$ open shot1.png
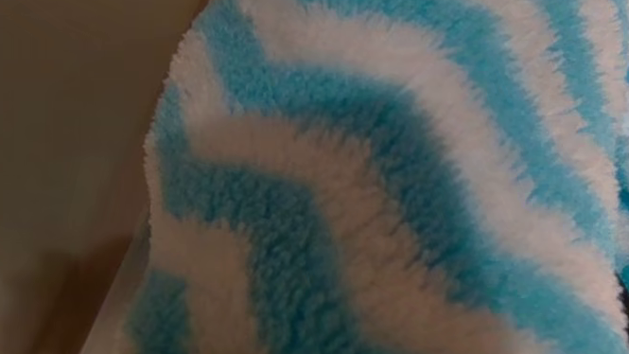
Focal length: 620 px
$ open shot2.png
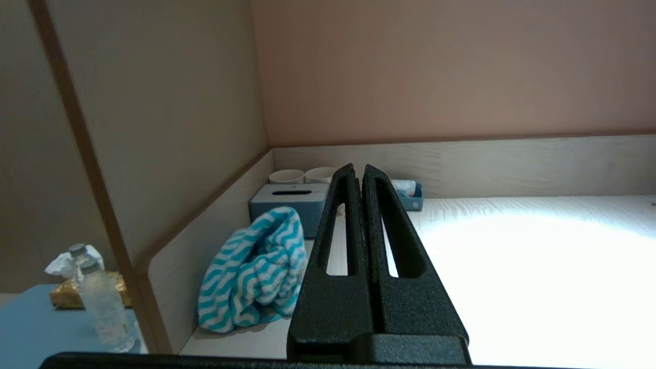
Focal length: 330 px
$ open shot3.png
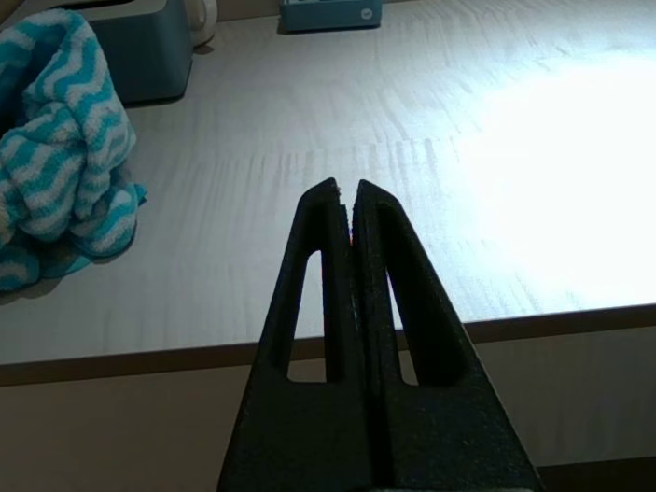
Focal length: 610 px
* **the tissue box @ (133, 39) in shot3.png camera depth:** 53.0 centimetres
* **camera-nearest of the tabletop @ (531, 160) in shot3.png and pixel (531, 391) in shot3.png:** Pixel (531, 391) in shot3.png
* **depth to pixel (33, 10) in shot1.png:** 17.2 centimetres
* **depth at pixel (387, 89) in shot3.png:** 56.9 centimetres
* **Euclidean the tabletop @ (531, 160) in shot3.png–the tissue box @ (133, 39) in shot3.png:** 35.6 centimetres
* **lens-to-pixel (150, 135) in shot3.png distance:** 53.4 centimetres
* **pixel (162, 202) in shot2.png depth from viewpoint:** 44.4 centimetres
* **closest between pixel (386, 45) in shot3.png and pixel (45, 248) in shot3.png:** Pixel (45, 248) in shot3.png
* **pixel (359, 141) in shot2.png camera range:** 83.8 centimetres
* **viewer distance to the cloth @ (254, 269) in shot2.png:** 46.9 centimetres
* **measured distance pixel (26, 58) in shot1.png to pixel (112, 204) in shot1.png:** 8.1 centimetres
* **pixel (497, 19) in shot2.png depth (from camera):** 70.2 centimetres
